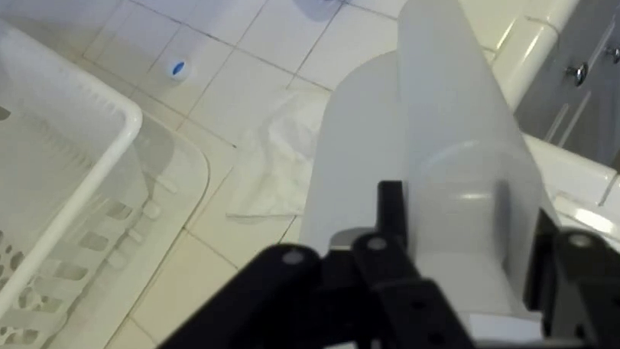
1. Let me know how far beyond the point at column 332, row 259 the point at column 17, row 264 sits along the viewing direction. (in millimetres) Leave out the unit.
595
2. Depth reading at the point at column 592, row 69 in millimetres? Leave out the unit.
728
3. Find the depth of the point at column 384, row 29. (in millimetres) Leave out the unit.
641
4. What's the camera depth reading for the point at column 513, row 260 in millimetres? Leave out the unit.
145
